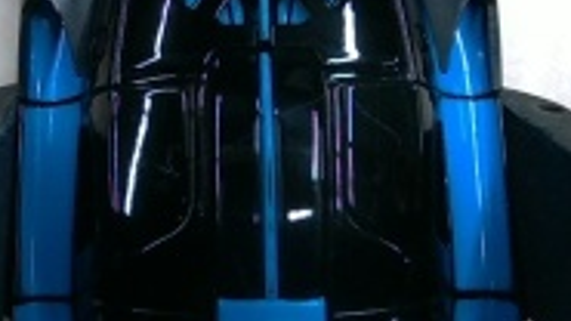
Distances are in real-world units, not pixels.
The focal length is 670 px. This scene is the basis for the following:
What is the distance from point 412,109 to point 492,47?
0.013 m

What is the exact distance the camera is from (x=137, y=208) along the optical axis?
7.3 centimetres

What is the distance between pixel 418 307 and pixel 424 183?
13 millimetres

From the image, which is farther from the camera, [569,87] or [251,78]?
[569,87]

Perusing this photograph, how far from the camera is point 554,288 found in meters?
0.079

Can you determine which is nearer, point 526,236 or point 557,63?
point 526,236

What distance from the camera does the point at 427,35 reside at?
7.8 cm

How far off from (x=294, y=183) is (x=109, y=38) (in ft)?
0.086

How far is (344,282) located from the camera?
0.242 feet

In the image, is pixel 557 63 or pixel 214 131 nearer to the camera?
pixel 214 131

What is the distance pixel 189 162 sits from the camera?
72 mm

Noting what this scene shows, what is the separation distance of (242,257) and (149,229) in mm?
10

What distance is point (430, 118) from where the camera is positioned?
78 millimetres

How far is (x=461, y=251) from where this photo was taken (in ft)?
0.258

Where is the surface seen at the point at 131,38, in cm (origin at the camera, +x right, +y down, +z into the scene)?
(-1.7, -1.4, 7.3)

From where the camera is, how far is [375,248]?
75 mm

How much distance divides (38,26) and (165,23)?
15 millimetres

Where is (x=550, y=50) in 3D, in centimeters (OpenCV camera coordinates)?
(4.3, -1.8, 11.5)

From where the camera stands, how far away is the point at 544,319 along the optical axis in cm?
8.1

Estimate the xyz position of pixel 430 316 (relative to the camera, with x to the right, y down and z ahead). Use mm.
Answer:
(15, 17, 78)
